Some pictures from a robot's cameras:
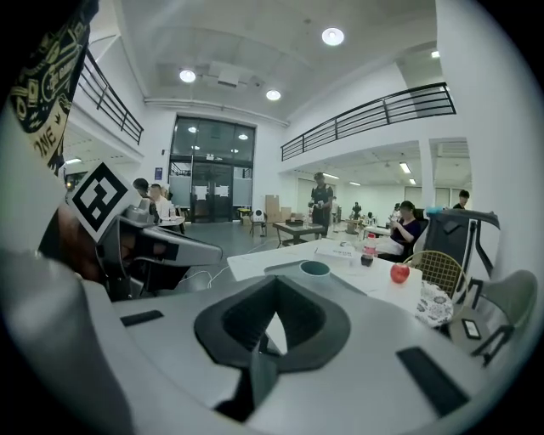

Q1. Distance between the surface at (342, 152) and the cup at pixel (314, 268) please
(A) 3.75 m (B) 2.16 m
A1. A

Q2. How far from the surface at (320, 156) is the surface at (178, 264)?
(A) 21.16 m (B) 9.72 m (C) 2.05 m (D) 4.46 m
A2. D

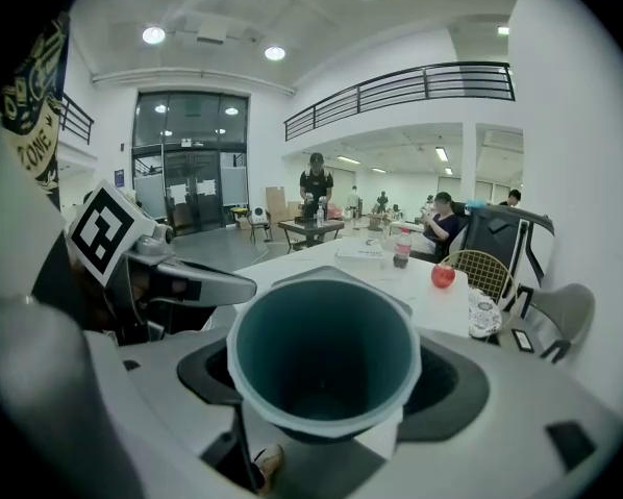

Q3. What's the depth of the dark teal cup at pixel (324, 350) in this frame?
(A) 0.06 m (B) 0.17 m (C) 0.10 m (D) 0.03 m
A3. C

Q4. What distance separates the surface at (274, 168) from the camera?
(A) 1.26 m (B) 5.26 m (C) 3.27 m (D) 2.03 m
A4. B

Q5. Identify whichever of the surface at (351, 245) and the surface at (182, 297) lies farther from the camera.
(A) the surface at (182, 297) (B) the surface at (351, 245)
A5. B

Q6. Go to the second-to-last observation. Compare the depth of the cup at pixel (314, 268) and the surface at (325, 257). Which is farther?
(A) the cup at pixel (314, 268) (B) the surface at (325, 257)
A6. B

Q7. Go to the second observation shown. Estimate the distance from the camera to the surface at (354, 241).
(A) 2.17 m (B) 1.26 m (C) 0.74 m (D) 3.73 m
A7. C

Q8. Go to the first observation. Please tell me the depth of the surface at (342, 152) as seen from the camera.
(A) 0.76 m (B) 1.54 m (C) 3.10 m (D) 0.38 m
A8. C

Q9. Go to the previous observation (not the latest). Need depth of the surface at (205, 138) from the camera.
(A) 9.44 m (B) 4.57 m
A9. B

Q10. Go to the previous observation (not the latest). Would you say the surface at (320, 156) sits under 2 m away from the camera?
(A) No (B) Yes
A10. A

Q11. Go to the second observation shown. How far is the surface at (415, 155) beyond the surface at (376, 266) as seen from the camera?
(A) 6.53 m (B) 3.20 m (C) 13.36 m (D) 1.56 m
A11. B

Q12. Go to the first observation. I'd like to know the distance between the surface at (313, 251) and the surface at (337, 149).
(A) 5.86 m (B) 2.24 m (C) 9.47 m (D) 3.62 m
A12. D

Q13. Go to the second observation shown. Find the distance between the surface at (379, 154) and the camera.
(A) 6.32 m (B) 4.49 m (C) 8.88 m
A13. B

